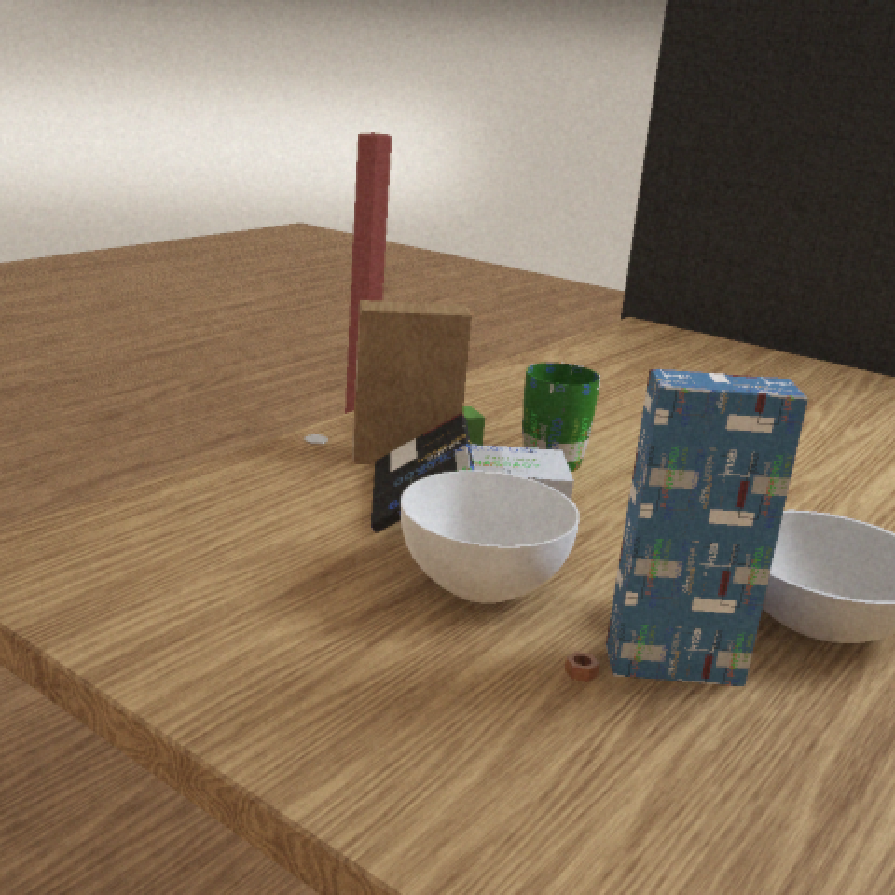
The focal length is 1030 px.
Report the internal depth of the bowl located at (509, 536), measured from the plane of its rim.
49mm
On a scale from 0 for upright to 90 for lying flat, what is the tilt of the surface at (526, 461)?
90°
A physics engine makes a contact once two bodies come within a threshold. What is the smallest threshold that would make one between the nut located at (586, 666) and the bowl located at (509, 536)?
52mm
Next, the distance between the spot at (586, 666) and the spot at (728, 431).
152mm
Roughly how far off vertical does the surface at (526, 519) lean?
24°
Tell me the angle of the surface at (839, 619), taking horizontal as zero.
66°
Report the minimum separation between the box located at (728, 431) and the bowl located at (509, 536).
39mm
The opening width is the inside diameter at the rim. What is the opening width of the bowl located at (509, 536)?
109mm
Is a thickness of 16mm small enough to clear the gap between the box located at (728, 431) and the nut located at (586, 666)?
no
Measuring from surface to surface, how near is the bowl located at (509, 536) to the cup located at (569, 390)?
146mm
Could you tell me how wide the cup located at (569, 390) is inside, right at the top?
58mm
